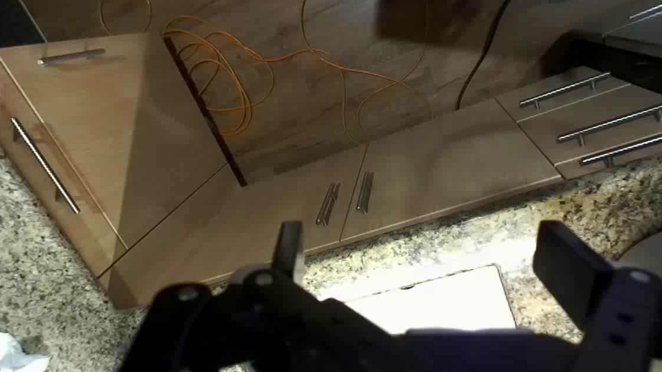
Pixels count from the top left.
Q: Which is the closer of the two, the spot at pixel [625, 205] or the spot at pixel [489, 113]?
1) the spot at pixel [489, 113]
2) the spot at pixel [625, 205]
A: 2
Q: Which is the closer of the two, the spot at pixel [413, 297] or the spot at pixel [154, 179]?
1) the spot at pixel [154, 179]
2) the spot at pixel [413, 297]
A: 2
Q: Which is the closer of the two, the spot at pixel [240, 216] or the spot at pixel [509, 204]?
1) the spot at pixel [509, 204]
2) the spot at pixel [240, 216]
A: 1
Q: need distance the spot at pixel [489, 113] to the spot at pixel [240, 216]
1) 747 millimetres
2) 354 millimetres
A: 1
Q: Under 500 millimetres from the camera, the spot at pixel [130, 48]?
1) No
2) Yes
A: 1
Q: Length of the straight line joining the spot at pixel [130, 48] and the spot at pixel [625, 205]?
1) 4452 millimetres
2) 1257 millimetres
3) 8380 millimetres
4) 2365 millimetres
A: 2
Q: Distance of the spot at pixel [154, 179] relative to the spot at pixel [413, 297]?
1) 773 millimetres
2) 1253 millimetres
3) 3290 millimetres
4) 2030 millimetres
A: 1
